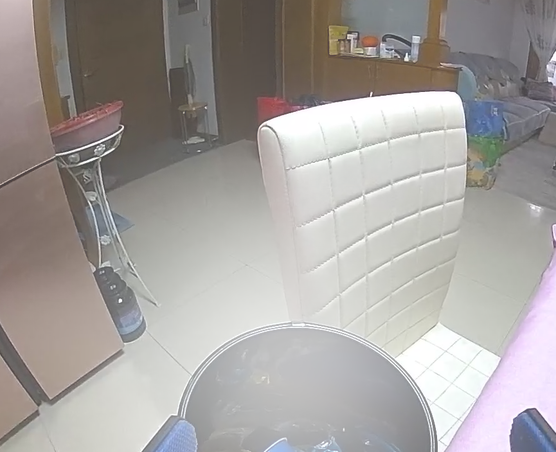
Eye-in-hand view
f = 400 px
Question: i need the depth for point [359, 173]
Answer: Point [359, 173] sits about 0.51 meters away.

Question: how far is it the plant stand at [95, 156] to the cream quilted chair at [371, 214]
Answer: 1.22 meters

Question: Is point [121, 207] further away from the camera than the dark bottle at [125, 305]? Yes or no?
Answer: yes

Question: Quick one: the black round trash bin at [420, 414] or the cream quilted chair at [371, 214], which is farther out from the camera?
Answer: The cream quilted chair is the more distant one.

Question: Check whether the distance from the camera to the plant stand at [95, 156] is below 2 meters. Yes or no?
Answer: yes

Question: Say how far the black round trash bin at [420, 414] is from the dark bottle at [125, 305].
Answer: It comes to 1.39 meters.

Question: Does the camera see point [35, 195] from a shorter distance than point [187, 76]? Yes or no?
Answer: yes

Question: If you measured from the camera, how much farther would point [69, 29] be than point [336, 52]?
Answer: Point [69, 29] is farther by 0.55 meters.

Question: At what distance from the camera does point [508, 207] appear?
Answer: Approximately 2.28 meters.

